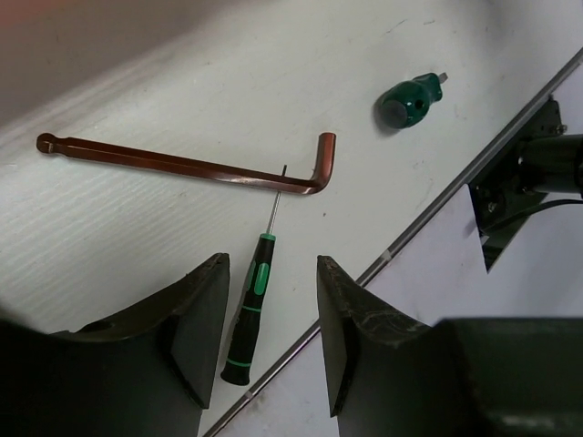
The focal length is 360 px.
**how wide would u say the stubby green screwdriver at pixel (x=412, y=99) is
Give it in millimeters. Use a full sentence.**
The stubby green screwdriver at pixel (x=412, y=99) is approximately 33 millimeters in width.

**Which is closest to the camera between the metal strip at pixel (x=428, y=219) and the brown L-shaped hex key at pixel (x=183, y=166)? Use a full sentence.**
The metal strip at pixel (x=428, y=219) and the brown L-shaped hex key at pixel (x=183, y=166) differ in depth, and the closer of them is the brown L-shaped hex key.

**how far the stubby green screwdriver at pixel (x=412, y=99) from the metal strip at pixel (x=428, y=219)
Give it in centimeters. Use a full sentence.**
In the real scene, the stubby green screwdriver at pixel (x=412, y=99) and the metal strip at pixel (x=428, y=219) are separated by 12.4 centimeters, point to point.

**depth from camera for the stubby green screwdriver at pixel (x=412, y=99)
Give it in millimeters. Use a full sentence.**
The stubby green screwdriver at pixel (x=412, y=99) sits 265 millimeters from the camera.

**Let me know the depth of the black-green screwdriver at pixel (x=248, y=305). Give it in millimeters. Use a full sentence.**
Seen from the camera, the black-green screwdriver at pixel (x=248, y=305) lies at a depth of 232 millimeters.

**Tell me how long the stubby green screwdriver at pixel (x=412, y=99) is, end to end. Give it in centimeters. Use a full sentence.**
The estimate for the length of the stubby green screwdriver at pixel (x=412, y=99) is 5.8 centimeters.

